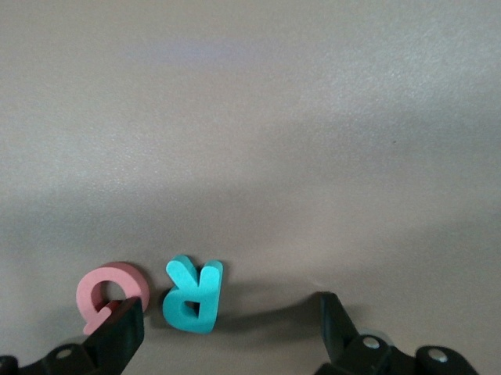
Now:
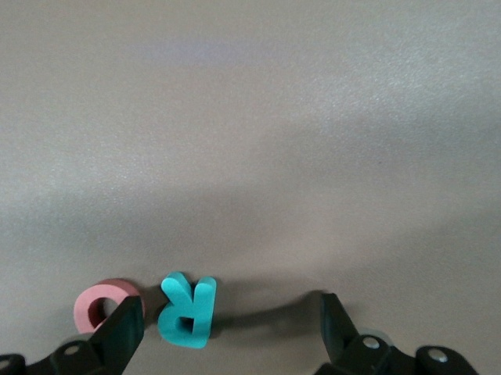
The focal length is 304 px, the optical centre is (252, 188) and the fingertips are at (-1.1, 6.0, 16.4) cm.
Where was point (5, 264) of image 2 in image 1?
[5, 247]
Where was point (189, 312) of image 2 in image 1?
[195, 297]
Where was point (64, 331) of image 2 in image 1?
[66, 315]
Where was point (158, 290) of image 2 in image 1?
[163, 273]
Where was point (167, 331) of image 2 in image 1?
[172, 316]
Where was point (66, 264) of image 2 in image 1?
[69, 247]
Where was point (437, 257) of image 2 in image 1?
[444, 254]
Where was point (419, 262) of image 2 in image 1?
[425, 260]
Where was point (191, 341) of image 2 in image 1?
[197, 325]
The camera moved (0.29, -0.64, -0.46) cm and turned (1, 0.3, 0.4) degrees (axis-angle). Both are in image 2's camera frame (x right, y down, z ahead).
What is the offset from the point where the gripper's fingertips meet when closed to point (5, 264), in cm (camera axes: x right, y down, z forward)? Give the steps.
Same point in image 1: (5, 247)
Lens distortion: small
With the camera's turn undone = (5, 247) rotated by (-1, -0.3, -0.4) degrees = (2, 255)
Shift in y = 255 − 264 = -9 px, too small to triangulate
Depth ≈ 15.7 cm
Right of the camera ≈ -12.9 cm
Down from the camera ≈ 4.0 cm
From the fingertips = (right, down, depth) − fingertips = (-12.9, 4.0, 15.7) − (-1.1, 6.0, 16.4) = (-11.8, -2.0, -0.7) cm
Would closing now pinch that exact spot? no
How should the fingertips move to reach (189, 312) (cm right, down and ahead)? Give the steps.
Same point in image 1: (195, 297)
Lens distortion: small
With the camera's turn undone = (195, 297) rotated by (-1, -0.3, -0.4) degrees = (194, 304)
Shift in y = 304 − 312 = -8 px, too small to triangulate
Depth ≈ 14.4 cm
Right of the camera = (x − centre x) × depth ÷ focal length = (189 − 252) × 14.4 ÷ 304 = -3.0 cm
Down from the camera = (y − centre y) × depth ÷ focal length = (312 − 188) × 14.4 ÷ 304 = 5.9 cm
From the fingertips = (right, down, depth) − fingertips = (-3.0, 5.9, 14.4) − (-1.1, 6.0, 16.4) = (-1.9, -0.1, -2.0) cm
Would closing now pinch that exact spot? yes
